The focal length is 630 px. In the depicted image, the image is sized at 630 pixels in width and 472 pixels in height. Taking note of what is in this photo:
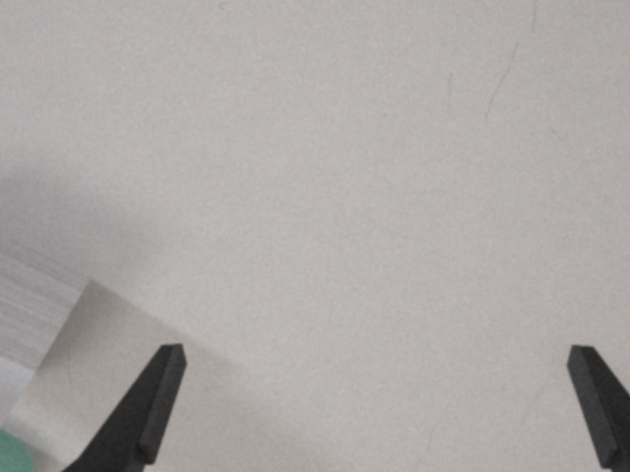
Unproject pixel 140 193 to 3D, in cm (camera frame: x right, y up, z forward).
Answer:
(-5.9, 1.4, 21.9)

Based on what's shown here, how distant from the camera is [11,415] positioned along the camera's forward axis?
29.8 cm

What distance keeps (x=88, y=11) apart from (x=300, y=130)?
6.9 cm

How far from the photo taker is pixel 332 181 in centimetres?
20.9

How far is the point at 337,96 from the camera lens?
0.191 metres

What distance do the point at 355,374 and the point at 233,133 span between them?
4.60 inches

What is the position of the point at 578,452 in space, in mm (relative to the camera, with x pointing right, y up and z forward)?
(120, -98, 281)

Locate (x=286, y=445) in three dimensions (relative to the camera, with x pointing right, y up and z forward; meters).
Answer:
(-0.013, -0.097, 0.295)

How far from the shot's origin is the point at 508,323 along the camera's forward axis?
23.9cm

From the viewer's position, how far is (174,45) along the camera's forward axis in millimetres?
187

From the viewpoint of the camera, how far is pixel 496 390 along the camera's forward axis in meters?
0.262

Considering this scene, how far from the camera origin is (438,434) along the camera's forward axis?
0.925 ft

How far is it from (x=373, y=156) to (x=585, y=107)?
0.066 m

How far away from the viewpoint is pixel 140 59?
19.0cm

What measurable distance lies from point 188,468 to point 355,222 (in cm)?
16.9

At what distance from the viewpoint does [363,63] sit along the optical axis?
0.184 meters
